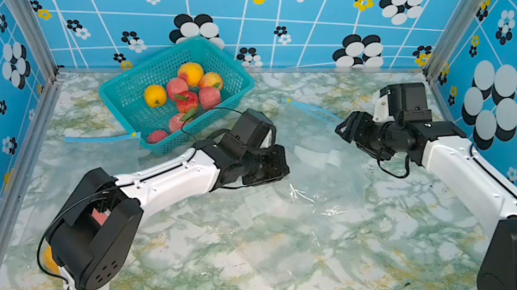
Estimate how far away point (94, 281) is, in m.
0.48
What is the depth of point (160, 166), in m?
0.58
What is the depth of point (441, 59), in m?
1.20
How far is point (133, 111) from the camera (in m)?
1.13
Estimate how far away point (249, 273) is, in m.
0.85
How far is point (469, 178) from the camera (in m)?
0.53
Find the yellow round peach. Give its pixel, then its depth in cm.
(156, 95), 110.2 cm
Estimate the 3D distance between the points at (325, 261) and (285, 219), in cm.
12.0
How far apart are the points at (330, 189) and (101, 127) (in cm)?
62.8
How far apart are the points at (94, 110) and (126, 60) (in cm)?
20.2
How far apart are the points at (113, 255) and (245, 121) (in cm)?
32.1
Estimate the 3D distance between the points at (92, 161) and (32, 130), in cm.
26.2
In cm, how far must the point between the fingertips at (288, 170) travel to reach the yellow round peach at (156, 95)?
43.3
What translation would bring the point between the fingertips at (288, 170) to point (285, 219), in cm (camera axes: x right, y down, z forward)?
0.1, 11.9, 4.3
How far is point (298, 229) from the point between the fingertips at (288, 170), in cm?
14.5
